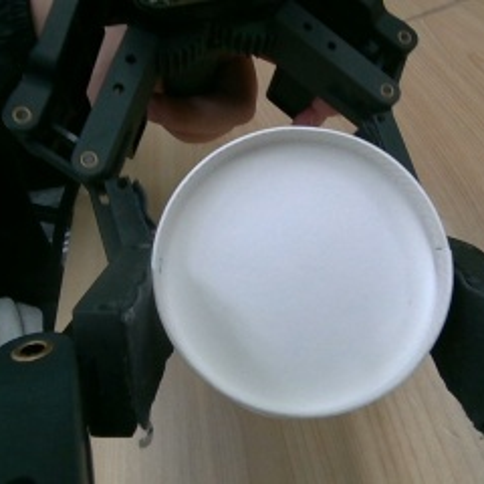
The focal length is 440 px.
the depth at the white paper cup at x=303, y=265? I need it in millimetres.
81 mm
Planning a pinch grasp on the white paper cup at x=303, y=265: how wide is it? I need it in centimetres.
5.3 cm
